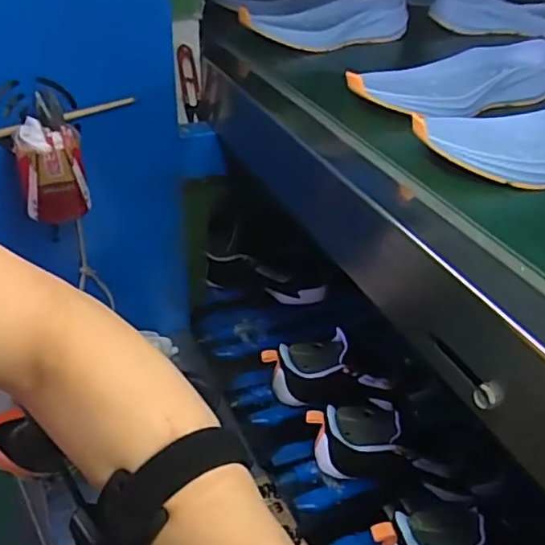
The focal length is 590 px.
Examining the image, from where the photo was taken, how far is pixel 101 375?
0.28m

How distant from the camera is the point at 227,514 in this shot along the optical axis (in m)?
0.27

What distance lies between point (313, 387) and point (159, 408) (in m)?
0.51

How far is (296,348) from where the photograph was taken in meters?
0.77

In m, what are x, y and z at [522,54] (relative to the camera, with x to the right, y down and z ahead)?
(0.269, -0.234, 0.638)

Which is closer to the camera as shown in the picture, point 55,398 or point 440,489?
point 55,398

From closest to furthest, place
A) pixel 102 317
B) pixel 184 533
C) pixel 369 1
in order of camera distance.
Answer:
pixel 184 533, pixel 102 317, pixel 369 1

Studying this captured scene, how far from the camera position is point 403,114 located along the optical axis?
0.56 m

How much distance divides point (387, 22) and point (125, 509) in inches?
27.95

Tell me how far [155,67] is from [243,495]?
1.817ft

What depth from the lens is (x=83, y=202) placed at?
25.24 inches

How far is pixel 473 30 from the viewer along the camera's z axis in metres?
0.86

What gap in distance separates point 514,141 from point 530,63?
181 millimetres

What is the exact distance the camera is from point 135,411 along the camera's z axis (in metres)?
0.28

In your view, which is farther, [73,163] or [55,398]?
[73,163]

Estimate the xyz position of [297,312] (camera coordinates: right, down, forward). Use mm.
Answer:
(40, 66, 959)

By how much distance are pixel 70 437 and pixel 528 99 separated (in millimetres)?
559

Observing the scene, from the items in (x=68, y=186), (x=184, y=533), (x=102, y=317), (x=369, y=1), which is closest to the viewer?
(x=184, y=533)

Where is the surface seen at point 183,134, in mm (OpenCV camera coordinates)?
(-108, -168, 729)

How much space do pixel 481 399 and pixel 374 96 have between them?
324mm

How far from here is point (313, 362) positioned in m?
0.76

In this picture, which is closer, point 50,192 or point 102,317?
point 102,317

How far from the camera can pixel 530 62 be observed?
24.46 inches
